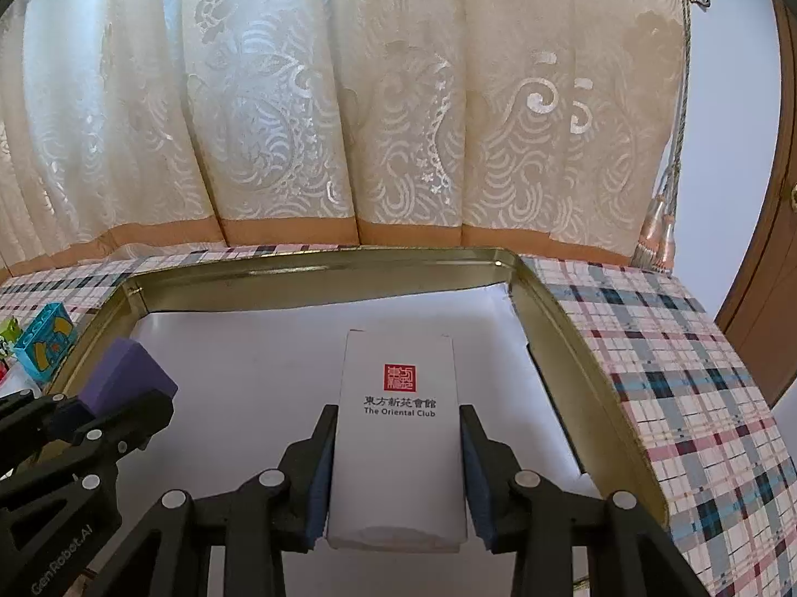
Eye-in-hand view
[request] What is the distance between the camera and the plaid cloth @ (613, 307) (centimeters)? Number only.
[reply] 25.6
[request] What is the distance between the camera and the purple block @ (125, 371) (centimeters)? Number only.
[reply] 10.6
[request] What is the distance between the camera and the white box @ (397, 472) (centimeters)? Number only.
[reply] 9.4
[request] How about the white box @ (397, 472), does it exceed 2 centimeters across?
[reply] Yes.
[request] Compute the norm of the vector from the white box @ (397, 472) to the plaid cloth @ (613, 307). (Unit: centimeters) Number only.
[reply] 26.0
